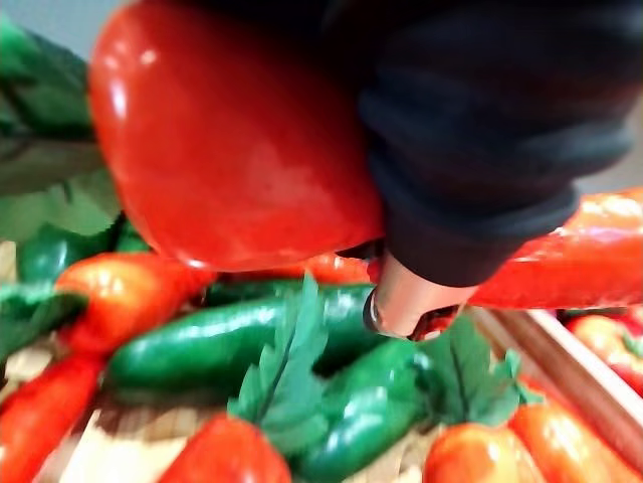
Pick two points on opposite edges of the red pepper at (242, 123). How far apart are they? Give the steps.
Physical size ≈ 5.2 cm
Edges: (106, 160), (345, 96)
Apparent size = √((345 − 106)² + (160 − 96)²) = 247 px
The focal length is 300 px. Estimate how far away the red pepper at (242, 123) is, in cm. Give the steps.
Depth = focal length × physical size / apparent size = 300 × 5.2 / 247 = 6.3 cm
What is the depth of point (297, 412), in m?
0.13
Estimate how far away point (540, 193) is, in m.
0.06
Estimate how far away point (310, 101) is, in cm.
6.3
